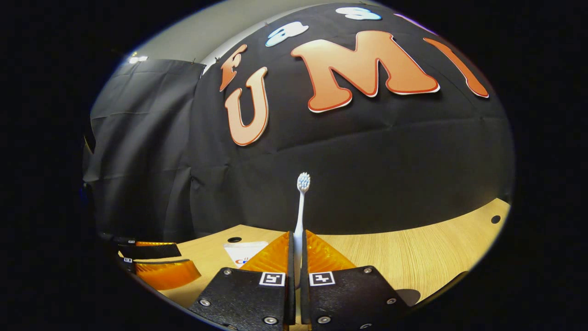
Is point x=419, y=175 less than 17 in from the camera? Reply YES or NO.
YES
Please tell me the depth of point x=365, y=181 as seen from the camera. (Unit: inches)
Maybe 12.8 in.
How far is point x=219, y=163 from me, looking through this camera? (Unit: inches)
Roughly 24.6 in.
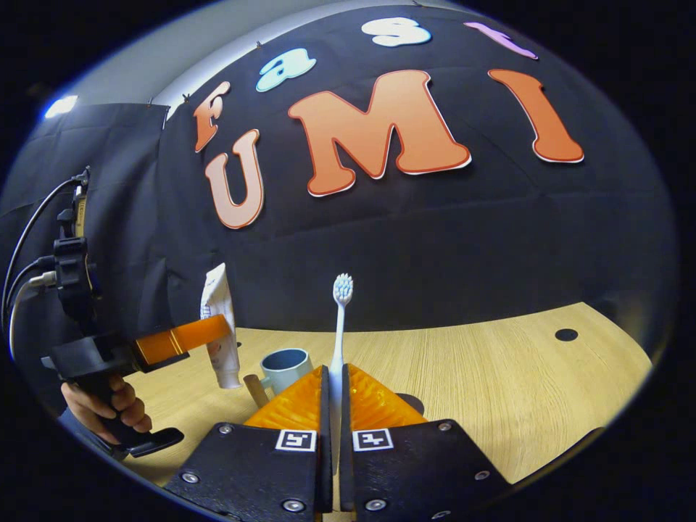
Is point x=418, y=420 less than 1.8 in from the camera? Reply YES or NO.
NO
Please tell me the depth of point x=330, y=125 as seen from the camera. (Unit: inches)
Maybe 17.2 in.
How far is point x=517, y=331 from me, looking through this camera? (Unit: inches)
Roughly 14.9 in.
